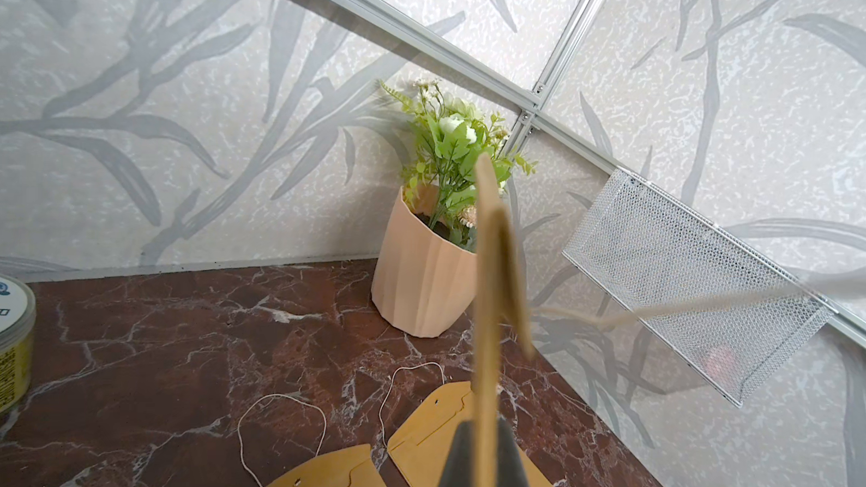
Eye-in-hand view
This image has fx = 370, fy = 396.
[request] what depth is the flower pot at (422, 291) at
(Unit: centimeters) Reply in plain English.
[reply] The flower pot at (422, 291) lies at roughly 54.8 centimeters from the camera.
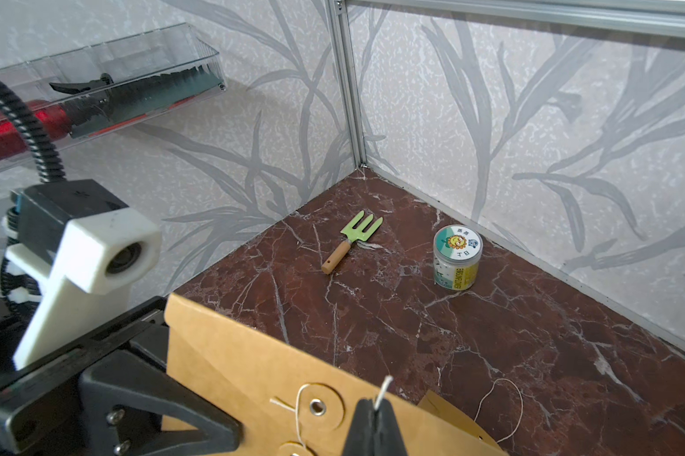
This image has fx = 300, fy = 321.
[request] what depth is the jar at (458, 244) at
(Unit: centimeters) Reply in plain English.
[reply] The jar at (458, 244) lies at roughly 52.1 centimeters from the camera.
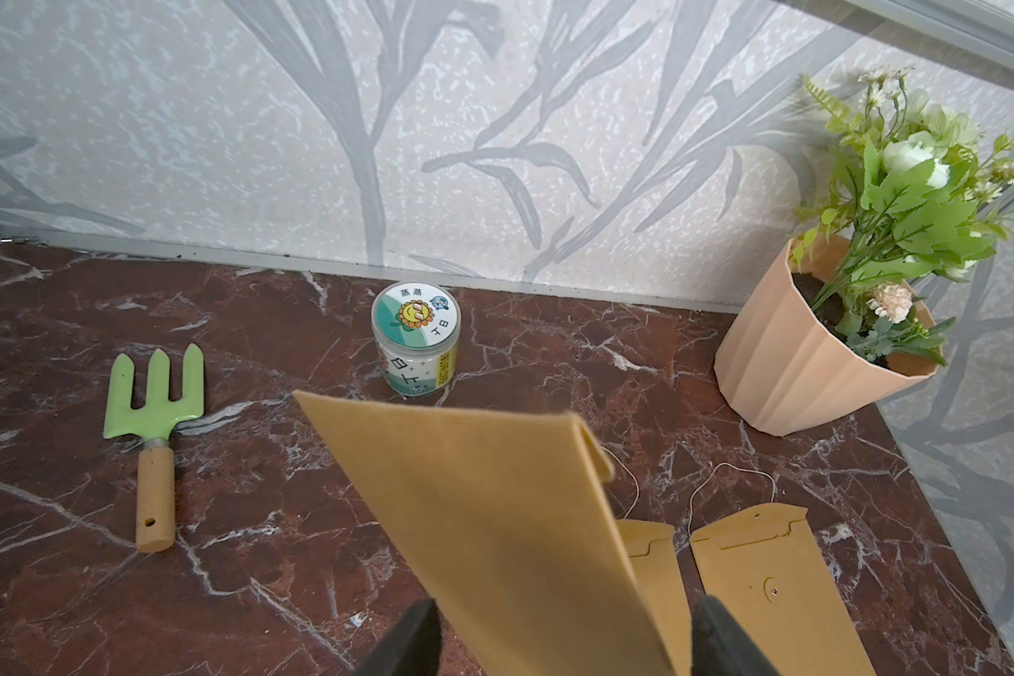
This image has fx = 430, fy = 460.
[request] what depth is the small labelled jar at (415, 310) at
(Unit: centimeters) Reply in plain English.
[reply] The small labelled jar at (415, 310) lies at roughly 42.2 centimeters from the camera.
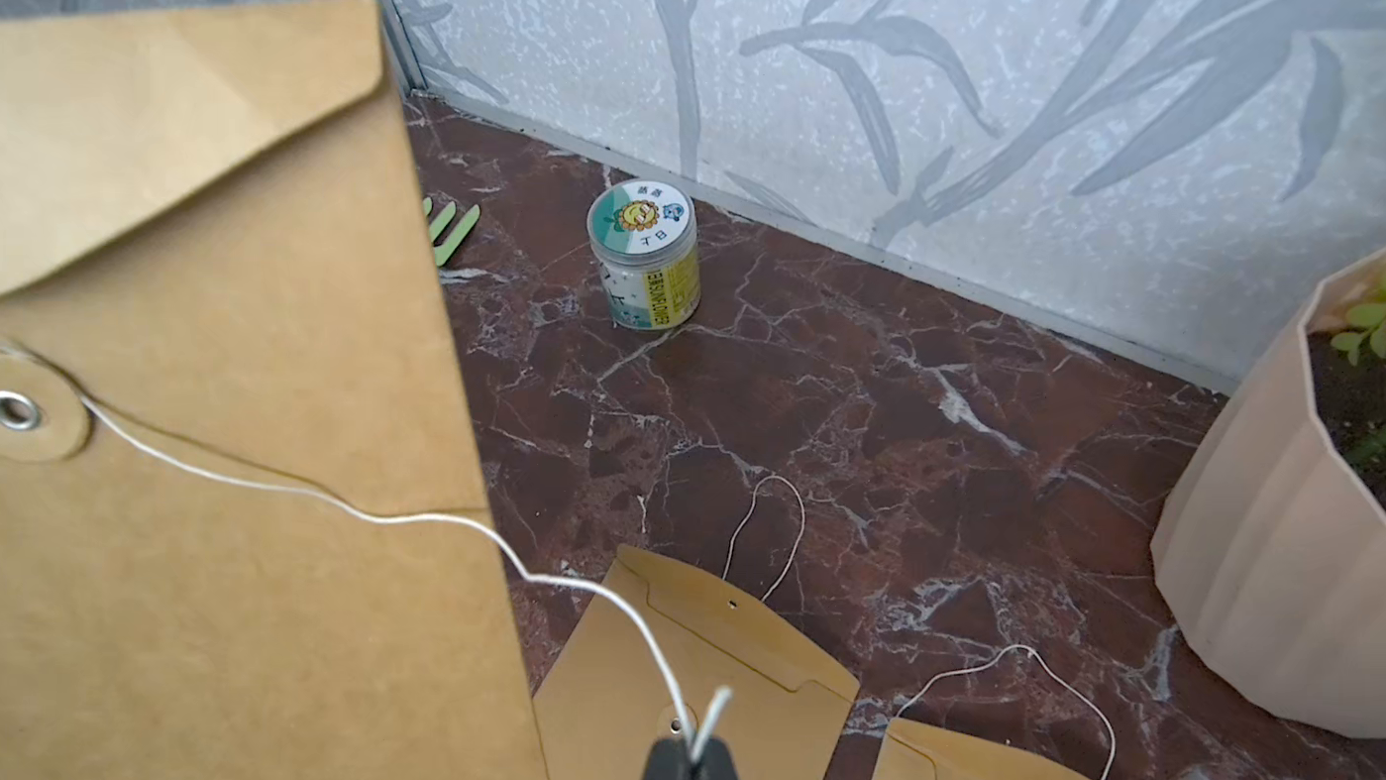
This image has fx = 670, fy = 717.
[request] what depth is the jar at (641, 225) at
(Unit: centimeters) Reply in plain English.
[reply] The jar at (641, 225) lies at roughly 51.0 centimeters from the camera.
